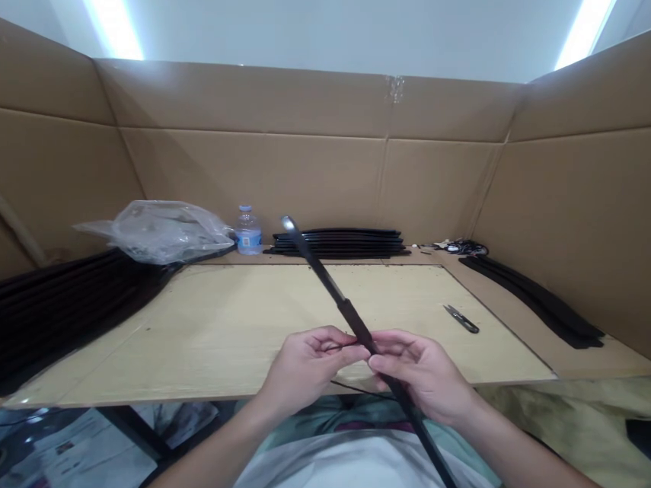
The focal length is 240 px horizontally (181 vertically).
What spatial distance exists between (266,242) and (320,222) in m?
0.212

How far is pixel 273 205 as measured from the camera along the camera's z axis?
0.810 metres

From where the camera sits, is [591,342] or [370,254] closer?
[591,342]

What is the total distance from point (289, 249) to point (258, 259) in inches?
3.96

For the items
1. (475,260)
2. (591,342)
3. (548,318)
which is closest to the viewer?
(591,342)

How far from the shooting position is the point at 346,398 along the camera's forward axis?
0.496 meters

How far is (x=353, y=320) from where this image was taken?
25.1cm

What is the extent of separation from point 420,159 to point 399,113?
171mm

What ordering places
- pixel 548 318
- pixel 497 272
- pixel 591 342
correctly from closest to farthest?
1. pixel 591 342
2. pixel 548 318
3. pixel 497 272

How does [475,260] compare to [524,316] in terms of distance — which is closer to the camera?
[524,316]

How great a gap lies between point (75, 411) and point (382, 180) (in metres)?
1.474

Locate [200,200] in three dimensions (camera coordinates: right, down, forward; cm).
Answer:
(-39.3, -18.4, 80.8)

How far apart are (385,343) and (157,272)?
2.015 ft

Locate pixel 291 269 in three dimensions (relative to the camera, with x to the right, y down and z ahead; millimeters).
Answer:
(-92, 95, 680)

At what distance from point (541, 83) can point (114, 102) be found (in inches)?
42.87

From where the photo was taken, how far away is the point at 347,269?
2.213 ft

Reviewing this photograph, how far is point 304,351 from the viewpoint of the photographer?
24.5 centimetres

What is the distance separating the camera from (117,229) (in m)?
0.537

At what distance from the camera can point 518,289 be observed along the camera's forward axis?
544mm

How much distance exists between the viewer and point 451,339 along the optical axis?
396 millimetres

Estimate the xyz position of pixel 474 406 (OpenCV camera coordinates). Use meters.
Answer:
(0.136, 0.198, 0.204)

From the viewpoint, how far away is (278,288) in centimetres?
57.6
